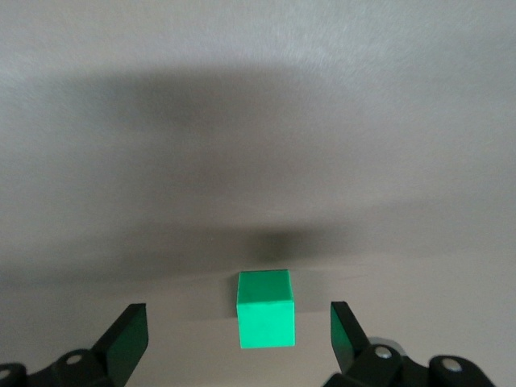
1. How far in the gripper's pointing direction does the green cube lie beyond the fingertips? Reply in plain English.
The green cube is 2.6 centimetres ahead.
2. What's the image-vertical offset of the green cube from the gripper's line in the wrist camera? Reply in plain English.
About 2.1 centimetres down.
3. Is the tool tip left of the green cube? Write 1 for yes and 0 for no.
1
